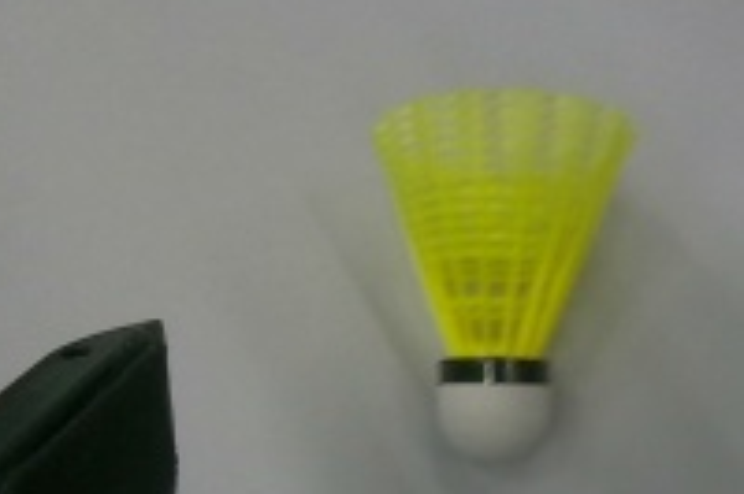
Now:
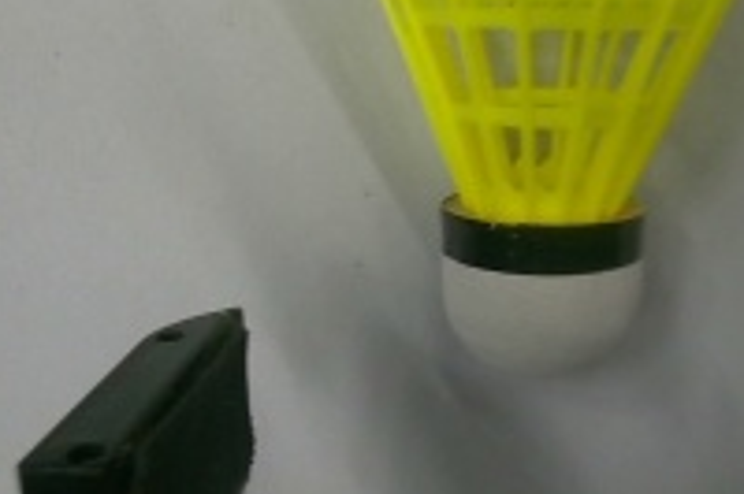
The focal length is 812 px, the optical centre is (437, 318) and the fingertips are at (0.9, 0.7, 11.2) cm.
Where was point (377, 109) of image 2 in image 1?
[399, 324]
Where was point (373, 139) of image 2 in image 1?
[396, 340]
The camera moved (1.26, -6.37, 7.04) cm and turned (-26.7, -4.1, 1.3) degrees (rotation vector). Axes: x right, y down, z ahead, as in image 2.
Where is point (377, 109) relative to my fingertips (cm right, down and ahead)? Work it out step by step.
In image 1: (399, 324)
Lens distortion: small
With the camera's turn undone = (399, 324) rotated by (26.7, 4.1, -1.3) degrees = (453, -83)
Disparity in y = -83 - 109 = -192 px
Pixels from centre = -83 - 318 = -401 px
Depth = (focal length * move down - pixels from centre * move ahead) / disparity = (812 * (-6.37) - (-401) * 7.04) / (-192) = (-5172.44 - (-2823.04)) / (-192) = -2349.4 / (-192) = 12.2 cm
Right of the camera = (x - centre x) * depth / focal length = (377 - 437) * 12.2 / 812 = -0.9 cm
Down from the camera = (y - centre y) * depth / focal length = (109 - 318) * 12.2 / 812 = -3.1 cm
From the fingertips = (right, down, depth) - fingertips = (-0.9, -3.1, 12.2) - (0.9, 0.7, 11.2) = (-1.8, -3.8, 1.0) cm
Between the fingers? no
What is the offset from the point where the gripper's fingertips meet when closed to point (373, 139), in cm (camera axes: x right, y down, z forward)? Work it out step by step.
In image 1: (396, 340)
Lens distortion: small
With the camera's turn undone = (396, 340) rotated by (26.7, 4.1, -1.3) degrees = (450, -63)
Disparity in y = -63 - 139 = -202 px
Pixels from centre = -63 - 318 = -381 px
Depth = (focal length * move down - pixels from centre * move ahead) / disparity = (812 * (-6.37) - (-381) * 7.04) / (-202) = (-5172.44 - (-2682.24)) / (-202) = -2490.2 / (-202) = 12.3 cm
Right of the camera = (x - centre x) * depth / focal length = (373 - 437) * 12.3 / 812 = -1.0 cm
Down from the camera = (y - centre y) * depth / focal length = (139 - 318) * 12.3 / 812 = -2.7 cm
From the fingertips = (right, down, depth) - fingertips = (-1.0, -2.7, 12.3) - (0.9, 0.7, 11.2) = (-1.9, -3.4, 1.1) cm
Between the fingers? no
